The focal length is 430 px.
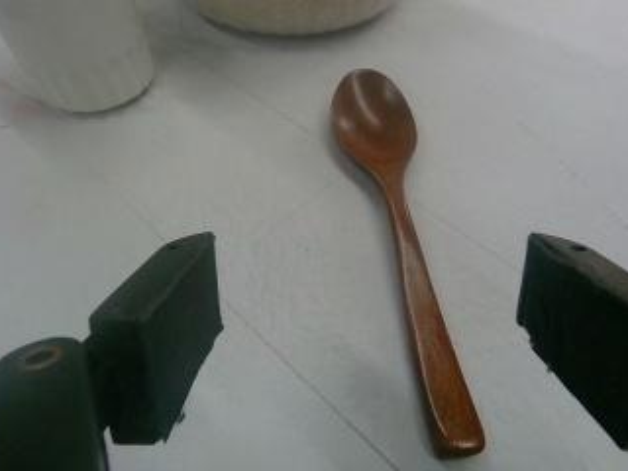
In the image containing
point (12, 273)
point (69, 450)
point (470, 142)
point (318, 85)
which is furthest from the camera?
point (318, 85)

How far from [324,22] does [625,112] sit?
183mm

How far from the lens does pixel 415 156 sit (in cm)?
21.5

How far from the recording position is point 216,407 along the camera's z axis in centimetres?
14.6

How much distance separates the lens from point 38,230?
0.188m

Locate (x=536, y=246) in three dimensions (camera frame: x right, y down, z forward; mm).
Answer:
(47, 2, 88)

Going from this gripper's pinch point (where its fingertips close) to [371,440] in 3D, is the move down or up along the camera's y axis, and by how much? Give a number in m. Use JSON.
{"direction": "down", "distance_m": 0.061}

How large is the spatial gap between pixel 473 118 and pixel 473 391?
15.0cm

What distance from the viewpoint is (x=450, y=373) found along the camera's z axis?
14.5cm

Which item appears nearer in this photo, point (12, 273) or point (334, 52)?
point (12, 273)

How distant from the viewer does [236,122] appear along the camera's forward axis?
0.753ft

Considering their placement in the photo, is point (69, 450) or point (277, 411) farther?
point (277, 411)

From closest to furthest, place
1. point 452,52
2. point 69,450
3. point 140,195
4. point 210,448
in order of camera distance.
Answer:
point 69,450 < point 210,448 < point 140,195 < point 452,52

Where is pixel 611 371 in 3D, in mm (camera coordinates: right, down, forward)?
(50, 23, 70)

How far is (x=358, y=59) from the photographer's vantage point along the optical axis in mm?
264

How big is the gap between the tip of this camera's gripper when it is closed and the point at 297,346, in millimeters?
61

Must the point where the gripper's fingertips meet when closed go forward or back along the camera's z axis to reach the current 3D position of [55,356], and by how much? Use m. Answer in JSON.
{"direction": "back", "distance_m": 0.048}

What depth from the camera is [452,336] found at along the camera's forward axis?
6.28 inches

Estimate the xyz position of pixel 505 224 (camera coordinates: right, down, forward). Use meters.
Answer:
(0.087, -0.005, 0.190)

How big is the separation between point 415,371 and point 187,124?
0.549ft

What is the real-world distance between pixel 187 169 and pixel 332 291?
0.095 meters

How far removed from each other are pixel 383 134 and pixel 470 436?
0.437 feet

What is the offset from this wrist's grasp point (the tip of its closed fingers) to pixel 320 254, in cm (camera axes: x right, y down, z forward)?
(-1.0, 0.2, 6.9)

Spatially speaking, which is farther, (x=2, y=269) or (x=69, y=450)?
(x=2, y=269)

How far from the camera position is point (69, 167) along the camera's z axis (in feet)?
0.691

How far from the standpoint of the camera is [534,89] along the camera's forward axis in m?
0.249

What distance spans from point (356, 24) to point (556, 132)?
138 mm
